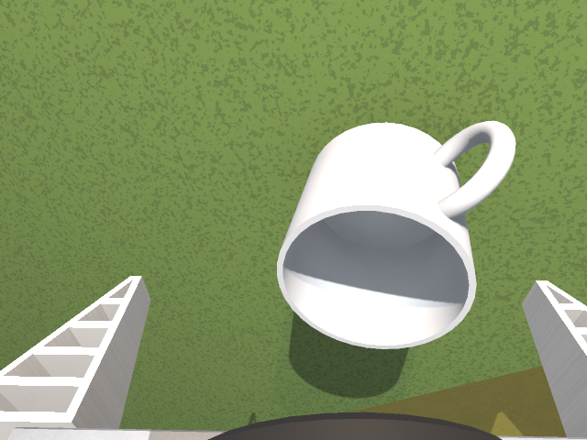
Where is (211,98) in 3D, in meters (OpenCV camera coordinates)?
(-0.049, -0.072, 0.253)

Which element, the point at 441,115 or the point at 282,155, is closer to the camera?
the point at 441,115

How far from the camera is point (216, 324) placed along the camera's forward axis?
381 mm

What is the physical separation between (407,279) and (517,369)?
6.02 inches

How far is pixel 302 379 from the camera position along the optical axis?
15.86 inches

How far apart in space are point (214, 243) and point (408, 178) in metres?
0.176

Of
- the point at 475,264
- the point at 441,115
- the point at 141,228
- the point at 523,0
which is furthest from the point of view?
the point at 141,228

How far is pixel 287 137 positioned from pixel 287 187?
35 millimetres

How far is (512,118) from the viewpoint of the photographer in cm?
22.2

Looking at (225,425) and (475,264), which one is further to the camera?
(225,425)

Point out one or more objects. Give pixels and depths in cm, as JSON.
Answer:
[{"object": "mug", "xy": [388, 254], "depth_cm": 28.0}]

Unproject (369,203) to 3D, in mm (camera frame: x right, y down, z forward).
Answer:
(31, -7, 175)

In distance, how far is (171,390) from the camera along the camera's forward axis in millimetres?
471

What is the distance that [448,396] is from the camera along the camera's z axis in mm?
1346

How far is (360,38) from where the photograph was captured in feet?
0.708

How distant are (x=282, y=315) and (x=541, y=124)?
231 millimetres

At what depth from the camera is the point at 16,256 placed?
388 mm

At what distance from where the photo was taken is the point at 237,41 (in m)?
0.230
